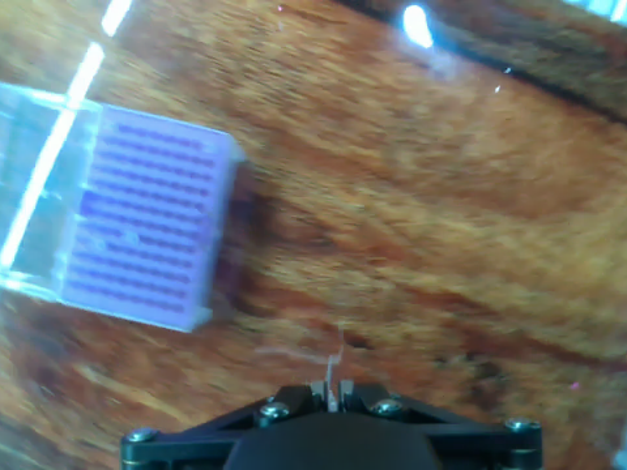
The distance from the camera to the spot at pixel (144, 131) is 36.0 cm.
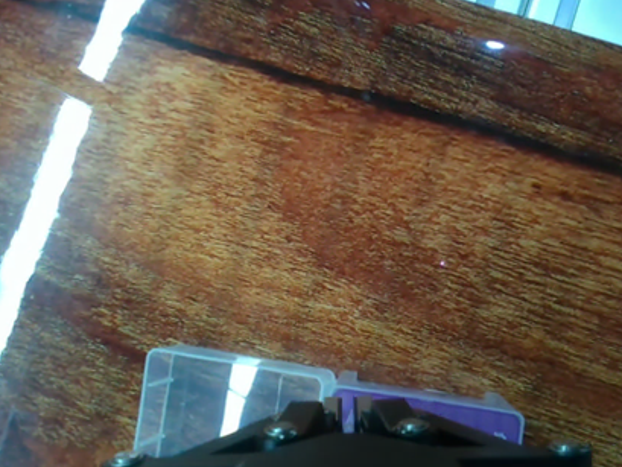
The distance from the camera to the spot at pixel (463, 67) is 33.8 cm.
